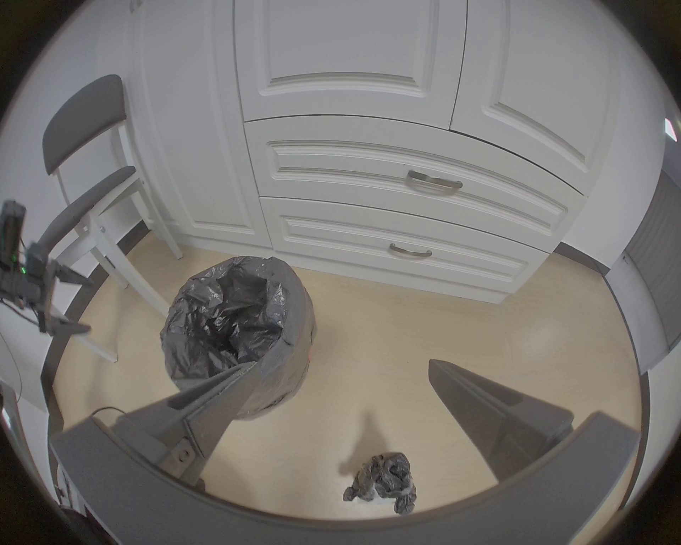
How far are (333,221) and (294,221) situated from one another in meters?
0.11

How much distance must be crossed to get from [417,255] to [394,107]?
0.33m

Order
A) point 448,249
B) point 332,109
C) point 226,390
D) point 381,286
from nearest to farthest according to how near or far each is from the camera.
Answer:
point 226,390 < point 332,109 < point 448,249 < point 381,286

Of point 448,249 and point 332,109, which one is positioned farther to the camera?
point 448,249

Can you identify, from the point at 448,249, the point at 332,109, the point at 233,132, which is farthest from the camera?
the point at 448,249

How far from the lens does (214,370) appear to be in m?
0.21

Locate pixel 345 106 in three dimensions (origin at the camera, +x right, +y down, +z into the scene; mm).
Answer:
(9, -287, 251)

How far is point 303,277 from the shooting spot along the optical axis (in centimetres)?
60.4

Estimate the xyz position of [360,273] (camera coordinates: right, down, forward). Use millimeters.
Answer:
(60, 0, 565)

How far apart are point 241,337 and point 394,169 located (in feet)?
1.36

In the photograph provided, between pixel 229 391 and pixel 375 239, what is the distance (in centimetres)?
43.5

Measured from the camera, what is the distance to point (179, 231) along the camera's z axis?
611mm

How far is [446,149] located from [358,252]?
1.043 ft

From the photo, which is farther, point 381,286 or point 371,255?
point 381,286

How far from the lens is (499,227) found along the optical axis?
0.34 m

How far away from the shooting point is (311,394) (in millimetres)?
374

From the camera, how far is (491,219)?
0.33 meters

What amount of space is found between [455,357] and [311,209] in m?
0.54

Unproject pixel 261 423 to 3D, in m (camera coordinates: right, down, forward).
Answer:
(-0.177, 0.336, 0.319)

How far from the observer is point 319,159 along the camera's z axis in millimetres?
333

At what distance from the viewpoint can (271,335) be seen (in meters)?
0.26

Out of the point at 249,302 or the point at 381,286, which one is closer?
the point at 249,302

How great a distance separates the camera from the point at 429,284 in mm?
536
